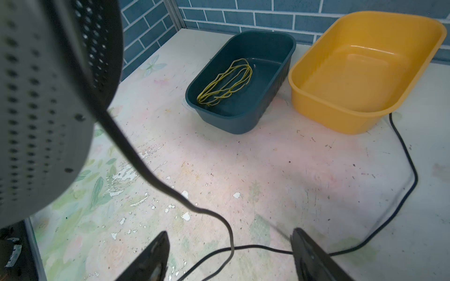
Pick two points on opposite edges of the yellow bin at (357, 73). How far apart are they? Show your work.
True span ~ 24.4 cm
Opposite edges: (320, 123), (397, 13)
Span in the image = sqrt((397 - 320)**2 + (123 - 13)**2) = 134 px
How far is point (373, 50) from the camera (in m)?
0.337
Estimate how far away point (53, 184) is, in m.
0.073
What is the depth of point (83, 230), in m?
0.311
